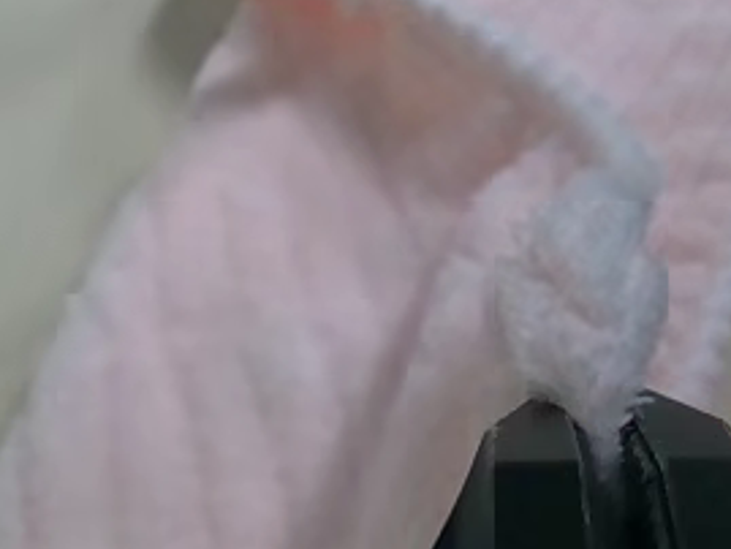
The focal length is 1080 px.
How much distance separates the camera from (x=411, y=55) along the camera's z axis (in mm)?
236

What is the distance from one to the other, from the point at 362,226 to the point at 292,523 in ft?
0.233

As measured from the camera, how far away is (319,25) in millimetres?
264

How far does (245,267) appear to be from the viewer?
0.211m

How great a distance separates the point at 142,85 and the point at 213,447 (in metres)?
0.154

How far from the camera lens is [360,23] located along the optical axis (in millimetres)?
253

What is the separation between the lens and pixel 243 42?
27.3cm

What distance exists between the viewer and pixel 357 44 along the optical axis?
252mm

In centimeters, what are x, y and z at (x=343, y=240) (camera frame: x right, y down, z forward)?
(-0.4, -0.7, 21.5)

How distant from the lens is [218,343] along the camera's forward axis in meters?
0.196

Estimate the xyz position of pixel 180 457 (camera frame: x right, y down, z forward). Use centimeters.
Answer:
(-3.0, 3.0, 17.7)

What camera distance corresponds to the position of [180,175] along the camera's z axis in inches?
9.30

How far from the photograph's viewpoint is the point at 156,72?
12.17 inches

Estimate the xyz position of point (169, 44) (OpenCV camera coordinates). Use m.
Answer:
(-0.056, -0.066, 0.321)

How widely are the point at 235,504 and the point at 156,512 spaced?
12mm
